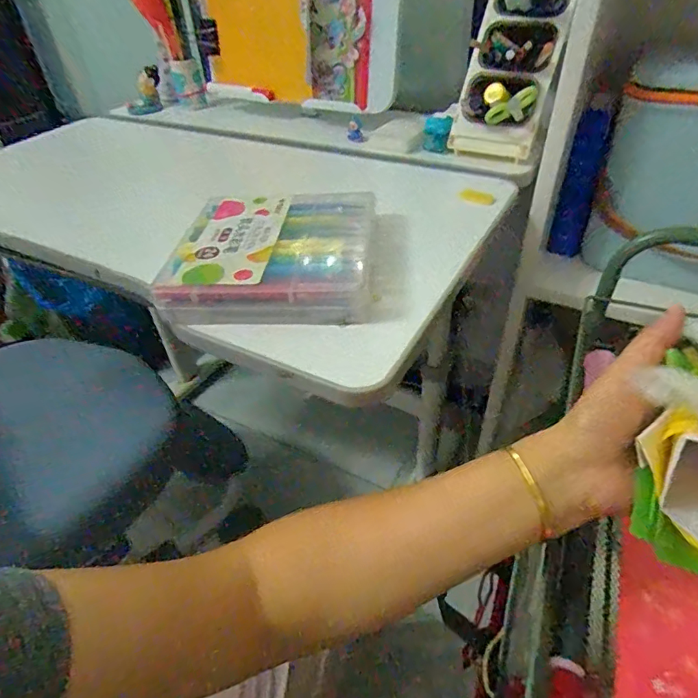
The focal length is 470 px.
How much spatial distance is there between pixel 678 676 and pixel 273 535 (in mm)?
271

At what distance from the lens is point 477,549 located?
0.29 metres

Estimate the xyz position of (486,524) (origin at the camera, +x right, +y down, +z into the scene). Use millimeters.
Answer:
(85, 108, 291)

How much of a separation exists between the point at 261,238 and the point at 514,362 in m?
0.46

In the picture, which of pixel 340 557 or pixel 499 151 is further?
pixel 499 151

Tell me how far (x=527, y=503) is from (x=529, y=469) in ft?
0.07

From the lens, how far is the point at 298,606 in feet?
0.94

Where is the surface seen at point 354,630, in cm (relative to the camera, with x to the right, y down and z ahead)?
(0.3, 17.3, 29.1)

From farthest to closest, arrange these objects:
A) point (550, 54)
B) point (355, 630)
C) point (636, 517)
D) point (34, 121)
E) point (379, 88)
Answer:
point (34, 121), point (379, 88), point (550, 54), point (355, 630), point (636, 517)

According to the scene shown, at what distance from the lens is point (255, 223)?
1.500ft

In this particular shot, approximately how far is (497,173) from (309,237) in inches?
11.39

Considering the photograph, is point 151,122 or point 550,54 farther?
point 151,122

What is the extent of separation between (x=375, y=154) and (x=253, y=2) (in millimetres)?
340

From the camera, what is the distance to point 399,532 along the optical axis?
0.30m

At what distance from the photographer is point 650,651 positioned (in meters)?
0.31

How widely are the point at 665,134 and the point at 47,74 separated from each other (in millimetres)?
1208

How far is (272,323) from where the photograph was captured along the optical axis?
1.296 ft

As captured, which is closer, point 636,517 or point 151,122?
point 636,517

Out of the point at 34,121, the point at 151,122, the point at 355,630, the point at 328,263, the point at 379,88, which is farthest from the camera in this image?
the point at 34,121

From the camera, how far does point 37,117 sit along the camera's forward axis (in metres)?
1.22

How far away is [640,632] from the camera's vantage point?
0.32 m

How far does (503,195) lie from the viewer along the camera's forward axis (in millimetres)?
545

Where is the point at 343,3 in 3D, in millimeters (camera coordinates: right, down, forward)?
(-7, -465, 637)
